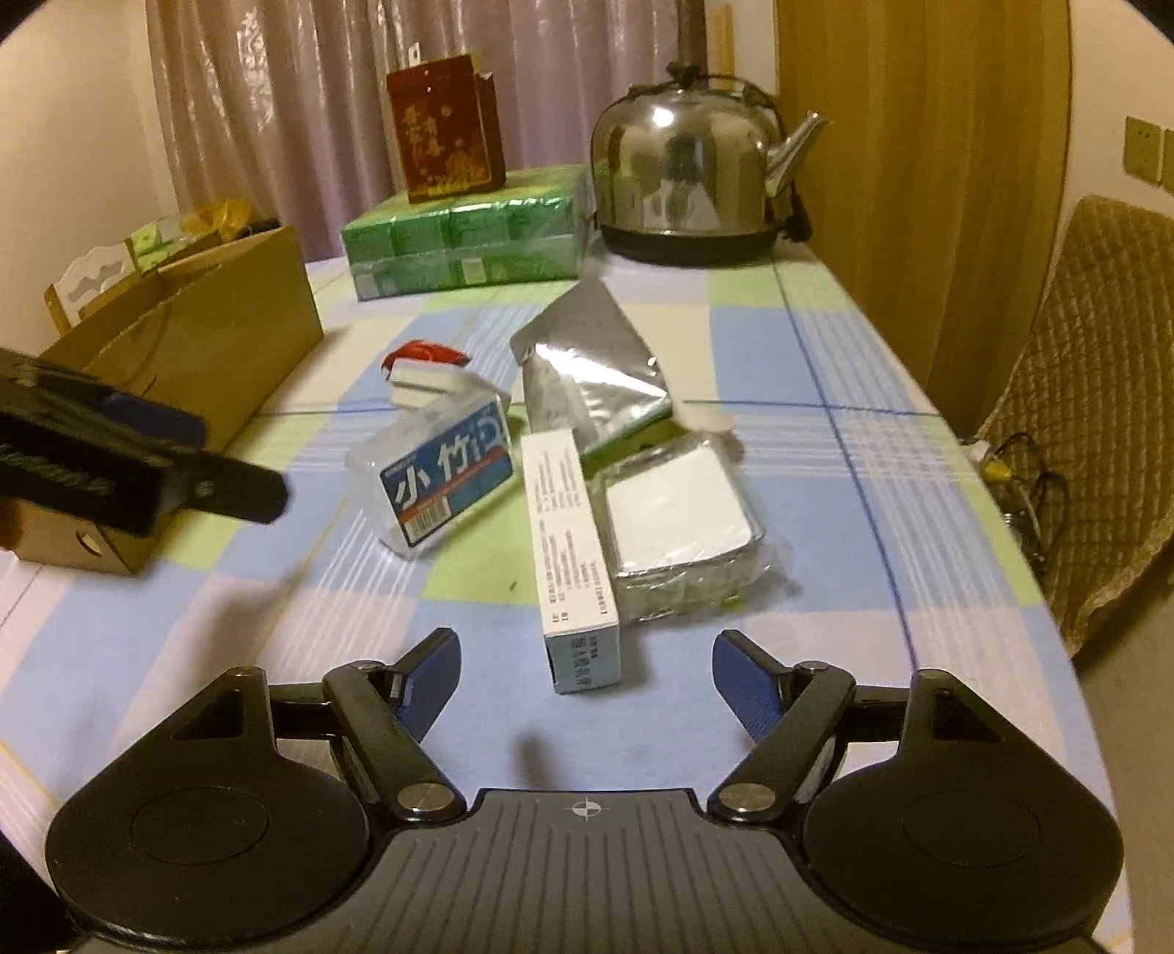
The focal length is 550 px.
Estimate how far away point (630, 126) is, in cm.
51.2
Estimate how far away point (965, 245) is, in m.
0.622
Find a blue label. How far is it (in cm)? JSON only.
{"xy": [439, 478], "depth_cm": 26.7}
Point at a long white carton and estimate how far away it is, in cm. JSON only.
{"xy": [573, 543], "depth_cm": 21.6}
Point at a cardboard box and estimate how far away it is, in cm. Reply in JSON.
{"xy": [205, 338], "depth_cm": 33.1}
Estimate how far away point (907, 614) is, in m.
0.217
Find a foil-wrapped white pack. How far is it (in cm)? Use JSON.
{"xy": [678, 525], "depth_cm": 22.8}
